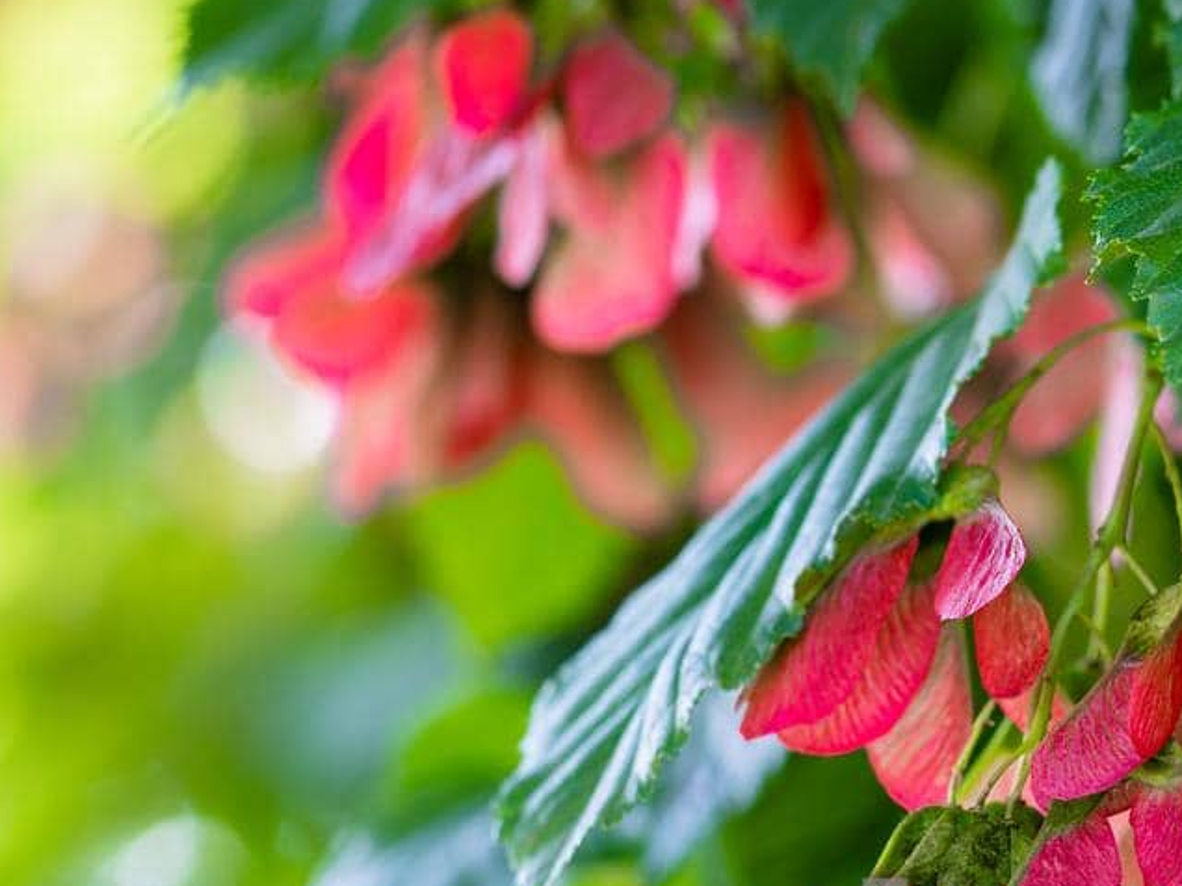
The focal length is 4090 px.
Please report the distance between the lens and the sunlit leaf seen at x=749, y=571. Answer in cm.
It's about 36.4 centimeters away.
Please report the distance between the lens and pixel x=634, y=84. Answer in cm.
It's about 45.5 centimeters away.
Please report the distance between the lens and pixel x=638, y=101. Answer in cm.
It's about 45.4 centimeters away.
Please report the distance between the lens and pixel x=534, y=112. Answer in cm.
It's about 45.7 centimeters away.
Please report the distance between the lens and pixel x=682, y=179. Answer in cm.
It's about 46.0 centimeters away.
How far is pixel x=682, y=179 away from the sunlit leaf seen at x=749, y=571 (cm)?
They're about 11.1 centimeters apart.
